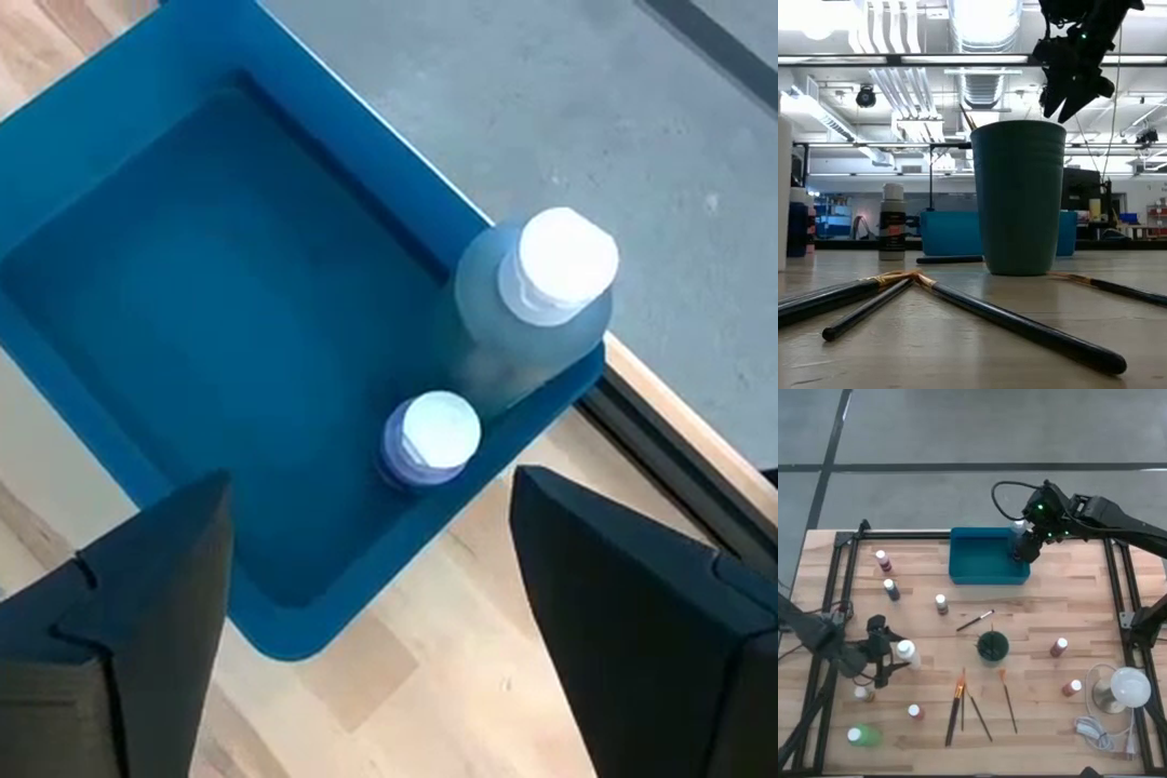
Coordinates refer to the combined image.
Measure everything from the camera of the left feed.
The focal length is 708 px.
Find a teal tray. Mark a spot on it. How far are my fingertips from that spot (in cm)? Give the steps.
Where the fingertips would meet: pixel (391, 504), depth ≈ 10.9 cm
Teal tray: pixel (176, 324), depth ≈ 35.3 cm
Forward = object depth − fingertip depth = 35.3 − 10.9 = 24.4 cm
Right of the fingertips ≈ -8.4 cm
Down from the fingertips ≈ -4.8 cm
Total distance = √(forward² + right² + down²) = √(24.4² + (-8.4)² + (-4.8)²) = 26.2 cm
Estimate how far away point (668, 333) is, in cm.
124.1
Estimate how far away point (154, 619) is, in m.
0.07
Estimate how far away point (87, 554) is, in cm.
7.7
